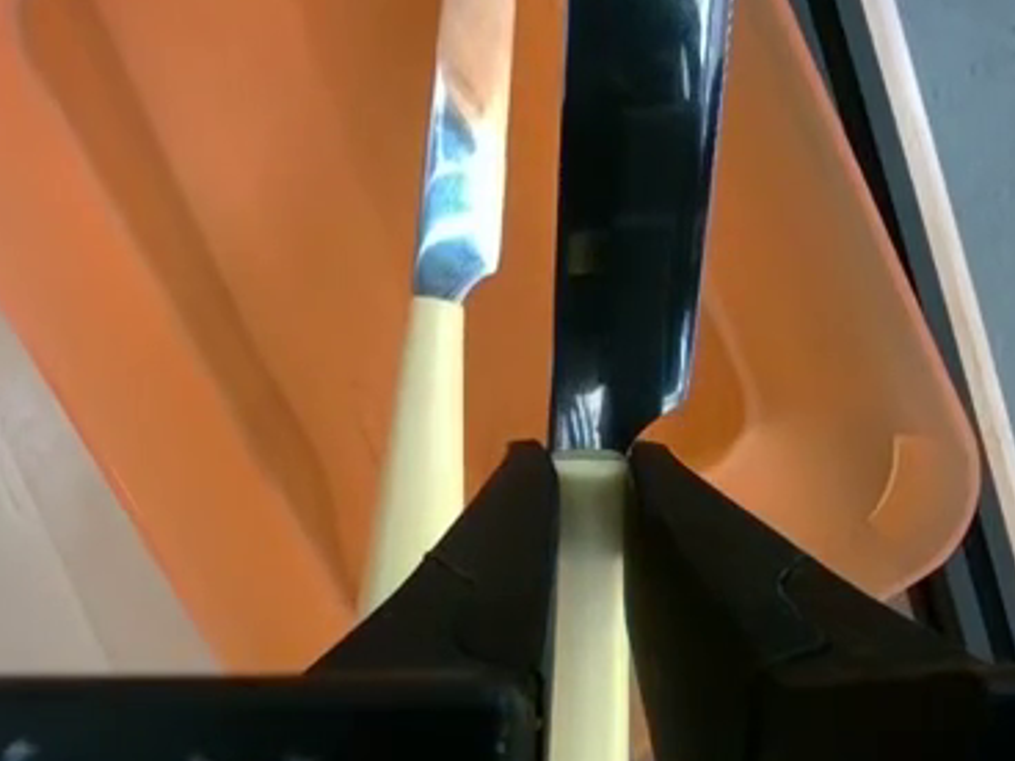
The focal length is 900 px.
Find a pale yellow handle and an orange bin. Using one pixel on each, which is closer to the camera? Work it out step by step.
Pale yellow handle: pixel (423, 464), depth ≈ 14.7 cm
Orange bin: pixel (133, 23), depth ≈ 18.6 cm
Compare the depths: 14.7 < 18.6
Closer: pale yellow handle
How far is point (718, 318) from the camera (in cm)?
21.4
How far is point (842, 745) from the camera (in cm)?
5.4
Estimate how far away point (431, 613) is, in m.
0.07
